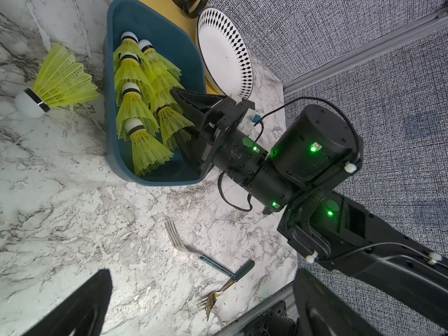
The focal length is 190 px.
Q1. To center the storage box at (151, 31) on the gripper's axis, what sideways and vertical motion is required?
A1. 0.075 m left, 0.140 m up

Q2. How far does the hand have to reach forward to get level with the shuttlecocks at (136, 96)?
A2. 0.221 m

Q3. Give the along-axis distance from the fingertip plane to the storage box at (151, 31).
A3. 0.304 m

Q4. Whether the shuttlecocks at (136, 96) is to the gripper's right. True or false?
A4. False

